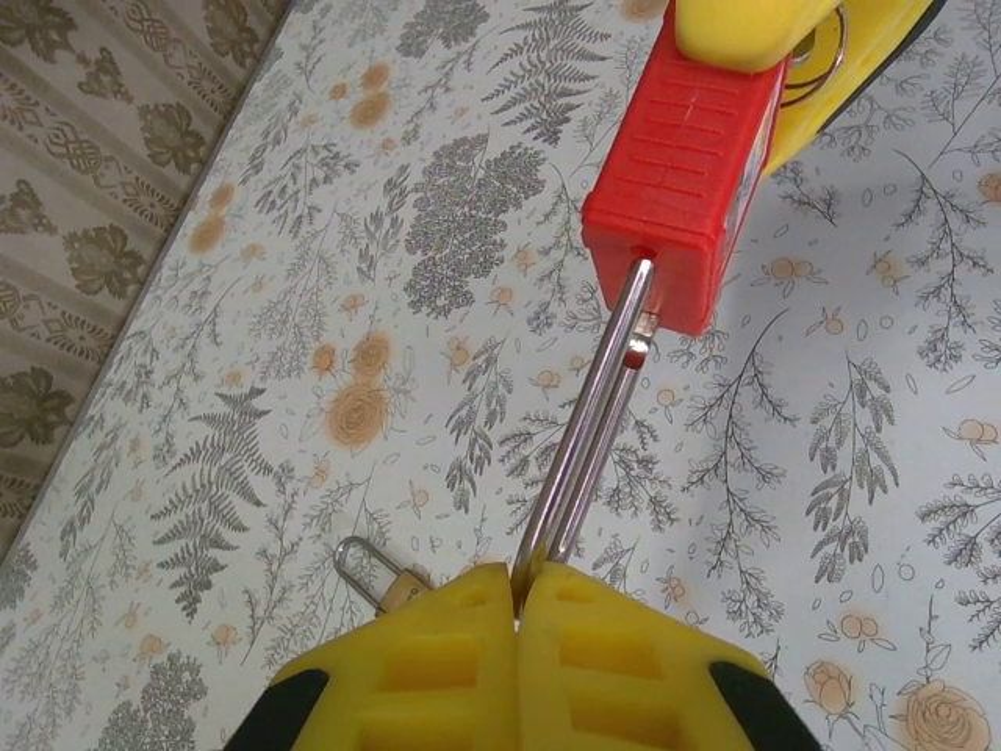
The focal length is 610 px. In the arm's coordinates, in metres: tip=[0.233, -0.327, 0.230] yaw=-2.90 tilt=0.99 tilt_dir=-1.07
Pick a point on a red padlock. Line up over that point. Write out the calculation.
Red padlock: pixel (676, 172)
Spot straight below the gripper: (697, 660)
Offset right in the image ≈ 0.036 m (measured parallel to the ground, though from here the point appears left of the landing spot)
Offset up in the image ≈ 0.053 m
Image right, in the arm's axes = (cos(yaw), sin(yaw)) = (cos(-2.90), sin(-2.90)) = (-0.971, -0.239)
Image up, in the arm's axes = (-sin(yaw), cos(yaw)) = (0.239, -0.971)
Move = offset right * image right + offset up * image up = 0.036 * (-0.971, -0.239) + 0.053 * (0.239, -0.971) = (-0.022, -0.060) m
Target = tip + move = (0.233, -0.327) + (-0.022, -0.060) = (0.211, -0.387) m
Distance to move = sqrt((-0.022)^2 + (-0.060)^2) = 0.064 m
Lined up before the move (within 0.02 m)? 0.064 >= 0.02, so no
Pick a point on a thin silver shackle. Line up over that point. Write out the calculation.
Thin silver shackle: pixel (587, 415)
Spot straight below the gripper: (697, 660)
Offset right in the image ≈ 0.017 m (measured parallel to the ground, though from here the point appears left of the landing spot)
Offset up in the image ≈ 0.023 m
Image right, in the arm's axes = (cos(yaw), sin(yaw)) = (cos(-2.90), sin(-2.90)) = (-0.971, -0.239)
Image up, in the arm's axes = (-sin(yaw), cos(yaw)) = (0.239, -0.971)
Move = offset right * image right + offset up * image up = 0.017 * (-0.971, -0.239) + 0.023 * (0.239, -0.971) = (-0.011, -0.026) m
Target = tip + move = (0.233, -0.327) + (-0.011, -0.026) = (0.222, -0.353) m
Distance to move = sqrt((-0.011)^2 + (-0.026)^2) = 0.028 m
Lined up before the move (within 0.02 m)? 0.028 >= 0.02, so no
